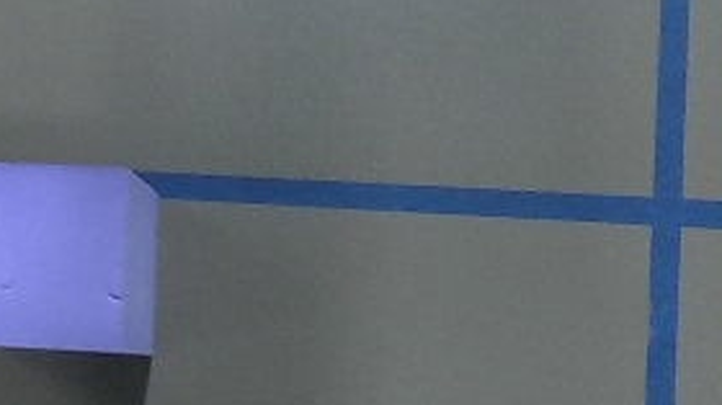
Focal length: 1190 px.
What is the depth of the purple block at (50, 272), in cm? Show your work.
Physical size ~ 5.8 cm
Opposite edges: (46, 347), (56, 167)
Size in the image = sqrt((56 - 46)**2 + (347 - 167)**2) = 180 px
Depth = focal length * physical size / size in the image = 1190 * 5.8 / 180 = 38.3 cm
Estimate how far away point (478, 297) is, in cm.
42.0
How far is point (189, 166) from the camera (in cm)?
43.7
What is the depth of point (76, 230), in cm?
37.9
